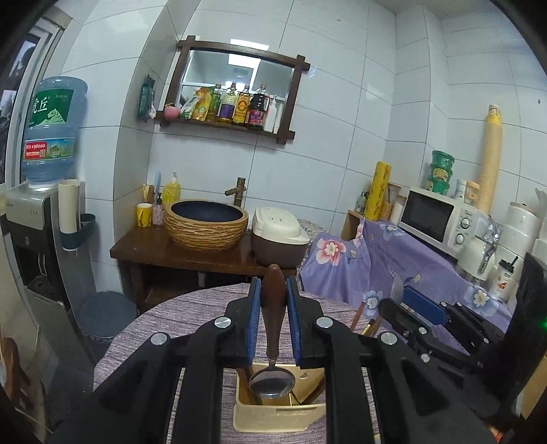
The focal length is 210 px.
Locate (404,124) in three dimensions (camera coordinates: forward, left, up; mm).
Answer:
(1077, -874, 701)

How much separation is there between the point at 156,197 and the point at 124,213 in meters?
0.23

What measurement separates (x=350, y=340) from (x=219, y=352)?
47 millimetres

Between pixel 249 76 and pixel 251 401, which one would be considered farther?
pixel 249 76

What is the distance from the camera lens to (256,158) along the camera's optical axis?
112.7 cm

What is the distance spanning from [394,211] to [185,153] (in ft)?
4.04

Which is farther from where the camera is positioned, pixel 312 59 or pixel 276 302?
pixel 312 59

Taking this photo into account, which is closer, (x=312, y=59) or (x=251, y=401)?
(x=251, y=401)

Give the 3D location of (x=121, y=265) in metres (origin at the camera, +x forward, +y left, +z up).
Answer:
(0.758, 0.693, -0.163)

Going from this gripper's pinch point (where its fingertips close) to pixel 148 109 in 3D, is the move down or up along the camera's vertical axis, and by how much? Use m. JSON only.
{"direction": "up", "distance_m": 0.551}

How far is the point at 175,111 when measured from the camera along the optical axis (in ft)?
2.79

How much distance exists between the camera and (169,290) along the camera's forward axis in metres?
0.92

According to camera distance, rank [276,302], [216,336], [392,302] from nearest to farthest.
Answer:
[216,336]
[276,302]
[392,302]

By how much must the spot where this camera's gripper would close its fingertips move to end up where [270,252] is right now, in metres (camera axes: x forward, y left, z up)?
(0.667, 0.011, -0.053)

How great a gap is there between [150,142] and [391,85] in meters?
1.68

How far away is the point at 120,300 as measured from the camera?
722 mm

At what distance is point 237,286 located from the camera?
2.156 feet

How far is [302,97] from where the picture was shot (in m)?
1.05

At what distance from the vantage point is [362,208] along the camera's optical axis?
1.29 m

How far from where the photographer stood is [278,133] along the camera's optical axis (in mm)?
1043

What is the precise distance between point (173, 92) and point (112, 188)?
62.8 cm

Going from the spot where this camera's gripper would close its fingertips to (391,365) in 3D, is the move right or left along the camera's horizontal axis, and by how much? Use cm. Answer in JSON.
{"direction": "right", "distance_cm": 3.8}

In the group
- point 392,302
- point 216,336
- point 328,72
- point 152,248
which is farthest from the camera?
point 328,72

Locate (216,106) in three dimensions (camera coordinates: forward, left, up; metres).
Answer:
(0.911, 0.291, 0.630)

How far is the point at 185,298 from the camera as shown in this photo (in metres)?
0.54

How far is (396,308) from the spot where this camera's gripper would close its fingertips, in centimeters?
10.2

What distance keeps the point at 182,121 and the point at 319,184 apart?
88.2cm
